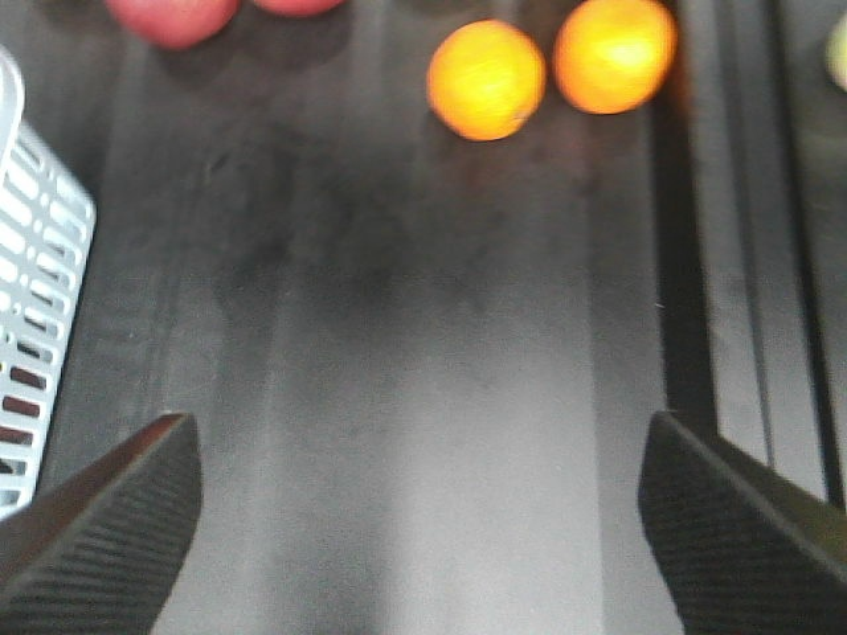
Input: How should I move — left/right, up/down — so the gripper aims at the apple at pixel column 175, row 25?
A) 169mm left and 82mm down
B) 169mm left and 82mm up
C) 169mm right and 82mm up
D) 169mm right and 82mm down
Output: B) 169mm left and 82mm up
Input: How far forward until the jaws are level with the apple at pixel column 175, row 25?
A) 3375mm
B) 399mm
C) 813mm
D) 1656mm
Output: B) 399mm
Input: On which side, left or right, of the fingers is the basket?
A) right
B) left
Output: B) left
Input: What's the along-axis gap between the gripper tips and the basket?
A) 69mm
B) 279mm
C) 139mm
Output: B) 279mm
